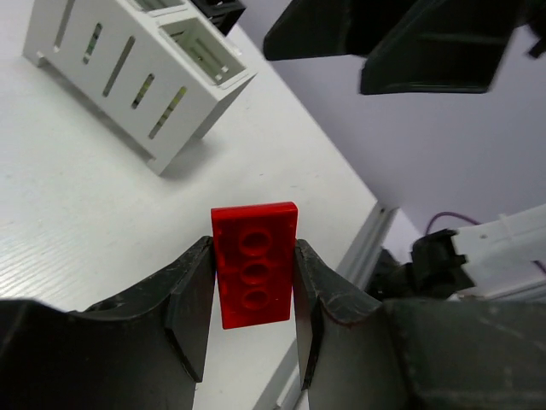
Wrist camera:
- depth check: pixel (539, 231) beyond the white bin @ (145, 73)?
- yes
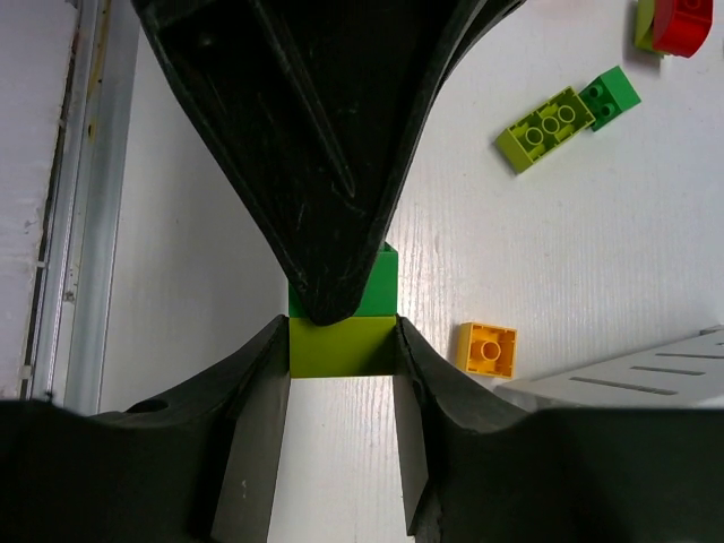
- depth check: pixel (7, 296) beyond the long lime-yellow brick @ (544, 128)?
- no
